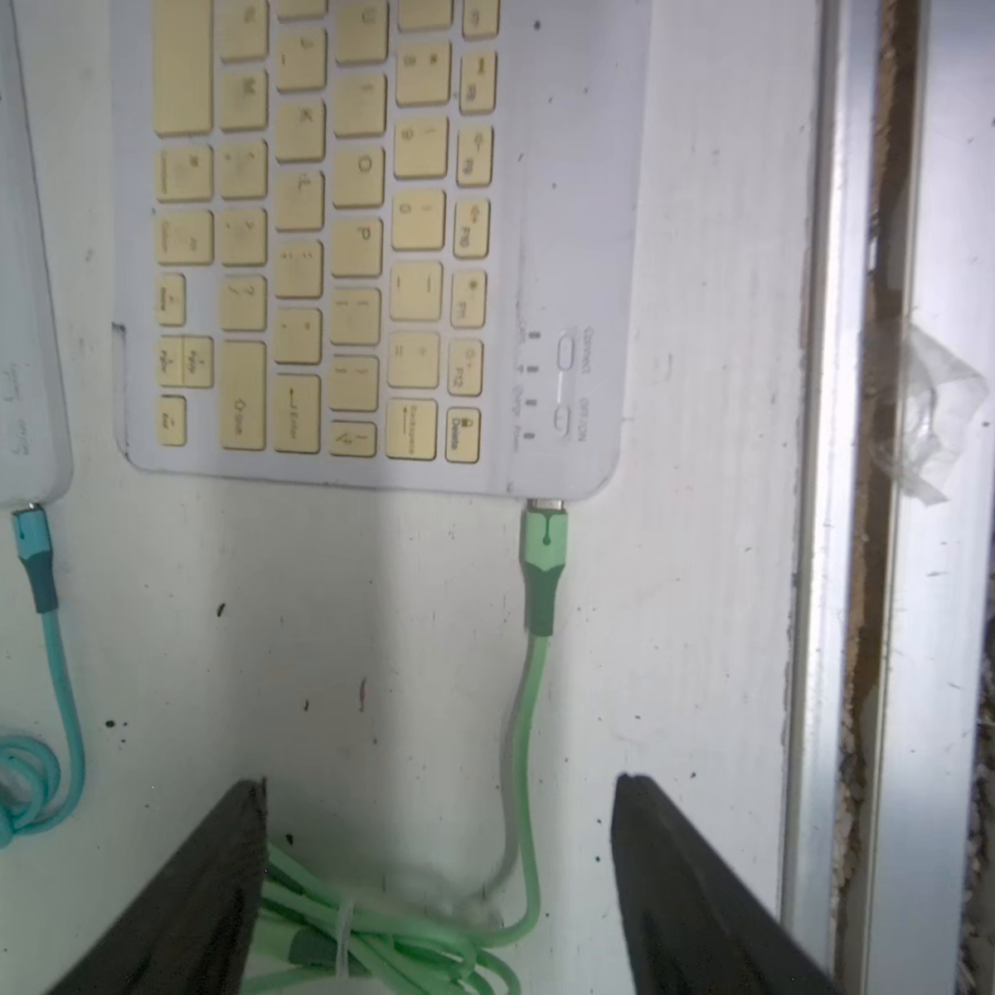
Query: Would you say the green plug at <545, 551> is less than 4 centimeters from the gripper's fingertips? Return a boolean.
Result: False
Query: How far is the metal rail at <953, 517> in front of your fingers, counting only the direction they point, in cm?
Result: That'd be 5.5 centimeters.
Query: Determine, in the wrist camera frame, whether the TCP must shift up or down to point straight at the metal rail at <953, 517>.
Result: Move the hand up.
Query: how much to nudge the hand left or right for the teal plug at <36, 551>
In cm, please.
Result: Roughly 13.5 centimeters left for the teal plug at <36, 551>.
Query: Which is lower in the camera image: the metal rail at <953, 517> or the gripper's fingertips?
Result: In the camera image, the gripper's fingertips appear lower than the metal rail at <953, 517>.
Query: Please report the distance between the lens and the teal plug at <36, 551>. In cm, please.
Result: The depth is 18.3 centimeters.
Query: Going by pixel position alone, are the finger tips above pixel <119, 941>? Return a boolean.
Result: True.
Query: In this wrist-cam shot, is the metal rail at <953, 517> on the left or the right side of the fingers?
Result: For the metal rail at <953, 517>, it's right.
